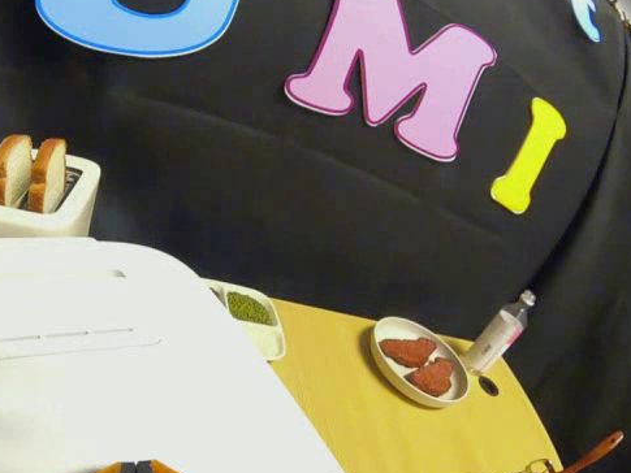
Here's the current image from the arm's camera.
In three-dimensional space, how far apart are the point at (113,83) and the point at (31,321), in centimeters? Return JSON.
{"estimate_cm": 46.0}
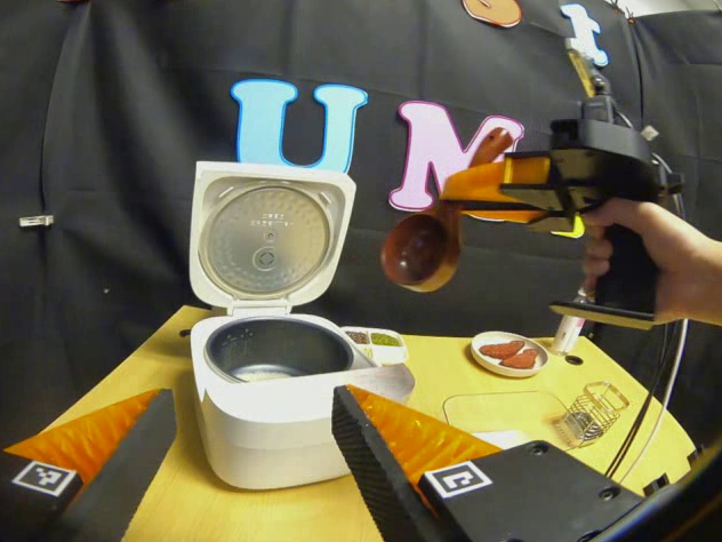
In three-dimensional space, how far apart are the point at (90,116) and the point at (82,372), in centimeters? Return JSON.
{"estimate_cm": 87.3}
